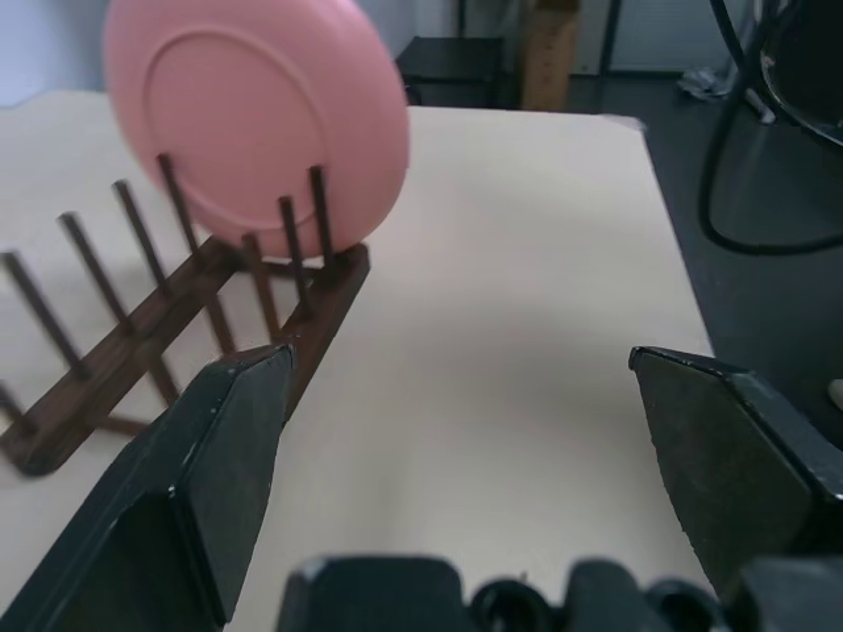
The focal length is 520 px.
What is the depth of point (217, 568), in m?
0.066
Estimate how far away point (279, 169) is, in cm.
29.8
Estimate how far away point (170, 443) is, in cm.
6.4
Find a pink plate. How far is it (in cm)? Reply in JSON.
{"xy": [256, 91], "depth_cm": 26.9}
